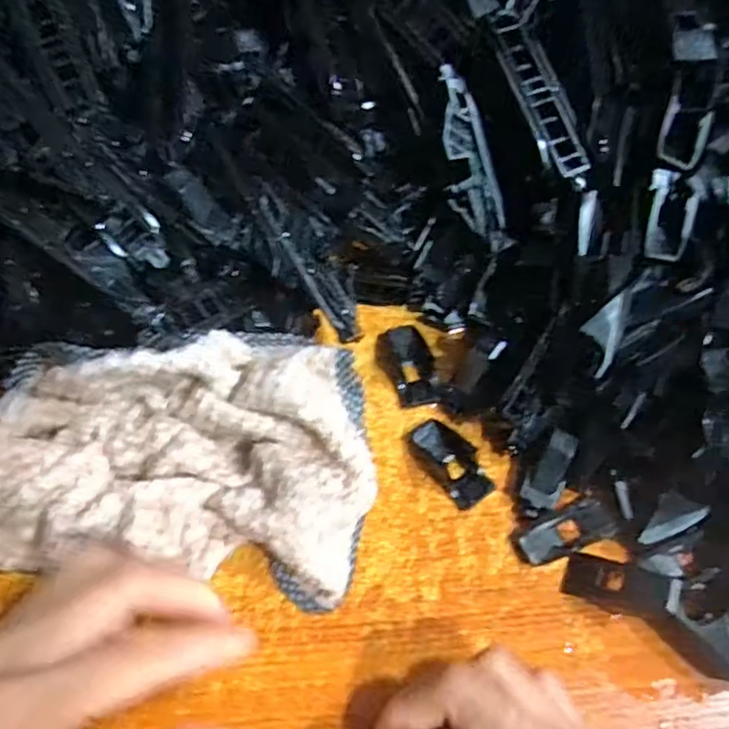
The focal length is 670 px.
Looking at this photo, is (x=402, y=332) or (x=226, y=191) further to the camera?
(x=402, y=332)

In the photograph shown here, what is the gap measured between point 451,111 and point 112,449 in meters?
0.203

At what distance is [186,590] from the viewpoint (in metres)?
0.228

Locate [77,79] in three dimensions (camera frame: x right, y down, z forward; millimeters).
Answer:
(-120, -118, 279)

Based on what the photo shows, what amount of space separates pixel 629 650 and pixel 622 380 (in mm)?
107

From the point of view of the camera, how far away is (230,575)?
0.273m

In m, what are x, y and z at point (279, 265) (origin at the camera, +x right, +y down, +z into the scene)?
(-0.036, -0.042, 0.286)

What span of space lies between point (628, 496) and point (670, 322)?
7.5cm

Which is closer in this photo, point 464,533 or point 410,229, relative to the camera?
point 464,533

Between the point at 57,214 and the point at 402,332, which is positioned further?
the point at 402,332

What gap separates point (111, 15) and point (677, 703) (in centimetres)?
35.4

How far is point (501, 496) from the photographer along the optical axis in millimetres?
293

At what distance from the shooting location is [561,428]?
0.955ft

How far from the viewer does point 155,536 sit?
268 millimetres

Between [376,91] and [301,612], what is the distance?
229mm

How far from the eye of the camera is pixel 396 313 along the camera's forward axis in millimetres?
339

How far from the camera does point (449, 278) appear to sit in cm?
32.0

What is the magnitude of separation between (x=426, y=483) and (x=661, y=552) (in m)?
0.101

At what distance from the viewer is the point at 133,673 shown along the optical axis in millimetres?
201

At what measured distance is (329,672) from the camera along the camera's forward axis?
0.848ft

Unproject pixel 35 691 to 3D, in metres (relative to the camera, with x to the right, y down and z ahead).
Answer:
(-0.090, 0.089, 0.183)
